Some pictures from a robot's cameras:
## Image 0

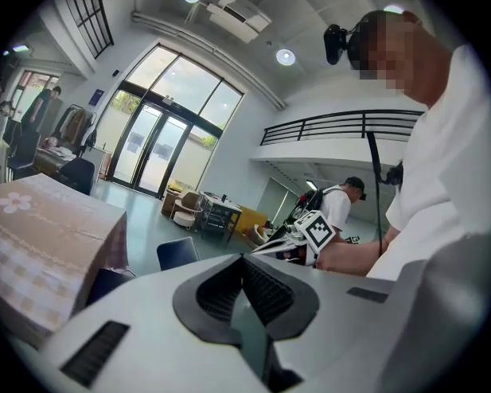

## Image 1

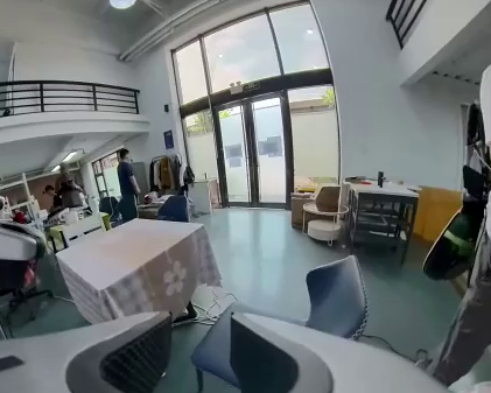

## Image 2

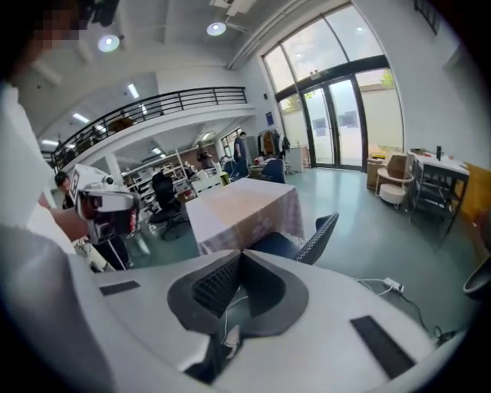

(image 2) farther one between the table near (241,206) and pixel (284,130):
pixel (284,130)
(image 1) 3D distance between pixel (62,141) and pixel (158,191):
3.01 metres
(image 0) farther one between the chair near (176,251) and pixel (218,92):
pixel (218,92)
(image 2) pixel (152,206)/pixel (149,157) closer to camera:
pixel (152,206)
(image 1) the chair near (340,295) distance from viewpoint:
0.43 metres
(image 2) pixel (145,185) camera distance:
3.08 metres
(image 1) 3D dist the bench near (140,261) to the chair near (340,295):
0.74 metres
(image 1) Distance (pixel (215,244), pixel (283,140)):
2.59 metres
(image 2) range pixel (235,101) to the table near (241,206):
5.09 metres
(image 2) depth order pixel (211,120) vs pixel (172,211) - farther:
pixel (211,120)
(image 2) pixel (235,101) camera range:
3.97 metres
